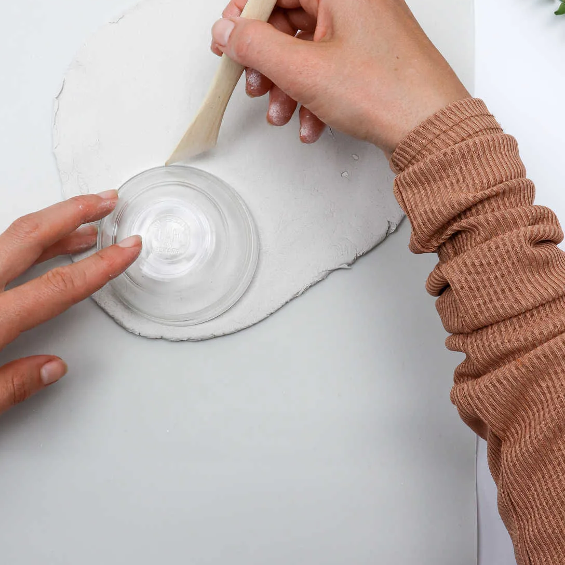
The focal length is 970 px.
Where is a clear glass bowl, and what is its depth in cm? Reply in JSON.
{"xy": [183, 244], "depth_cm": 48.9}
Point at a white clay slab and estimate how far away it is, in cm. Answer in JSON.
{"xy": [248, 151], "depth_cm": 49.0}
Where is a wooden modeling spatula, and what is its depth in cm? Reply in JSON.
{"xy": [258, 11], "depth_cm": 44.7}
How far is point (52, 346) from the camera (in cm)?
48.4
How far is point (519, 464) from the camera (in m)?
0.376
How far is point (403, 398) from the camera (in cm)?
48.8
